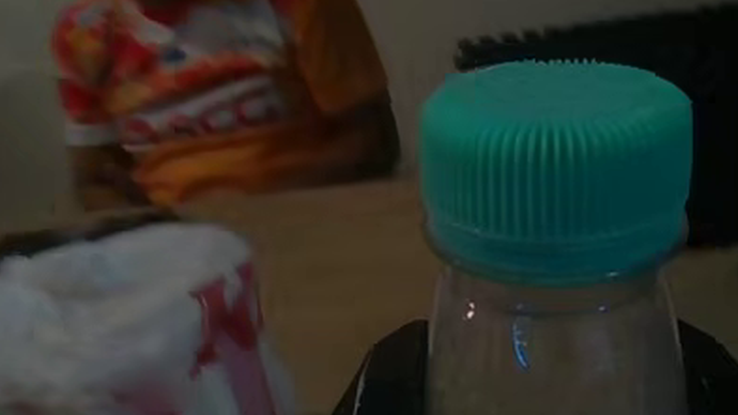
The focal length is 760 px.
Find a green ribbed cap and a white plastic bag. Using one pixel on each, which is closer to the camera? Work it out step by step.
Green ribbed cap: pixel (556, 164), depth ≈ 6.7 cm
White plastic bag: pixel (119, 352), depth ≈ 26.0 cm
Comparison: 6.7 < 26.0
Closer: green ribbed cap
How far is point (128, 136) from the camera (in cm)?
112.5
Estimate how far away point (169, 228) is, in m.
0.307
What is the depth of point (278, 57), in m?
1.079
